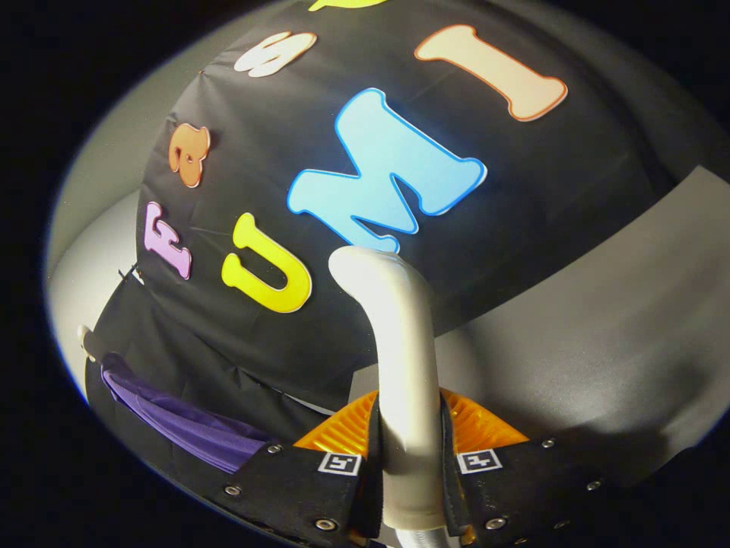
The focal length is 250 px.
What distance separates the garment steamer at pixel [400, 364] from the camera? Roughly is fine. -> ~11 cm
The matte black cloth wall at pixel [560, 198] is how far from the camera? Roughly is fine. -> ~34 cm
Is it point [511, 240] or point [261, 358] that's farther from the camera? -> Point [261, 358]
Point [524, 319] — depth? Roughly is fine. -> ~18 cm
the depth at point [570, 215]? Roughly is fine. -> ~34 cm
